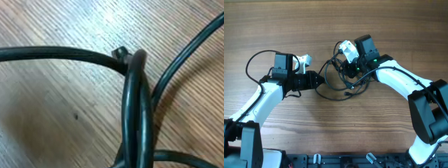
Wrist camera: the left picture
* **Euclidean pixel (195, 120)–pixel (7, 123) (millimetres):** 131
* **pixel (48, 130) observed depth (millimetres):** 173
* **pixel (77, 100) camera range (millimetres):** 173
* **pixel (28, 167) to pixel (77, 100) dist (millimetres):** 55
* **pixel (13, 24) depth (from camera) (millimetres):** 205
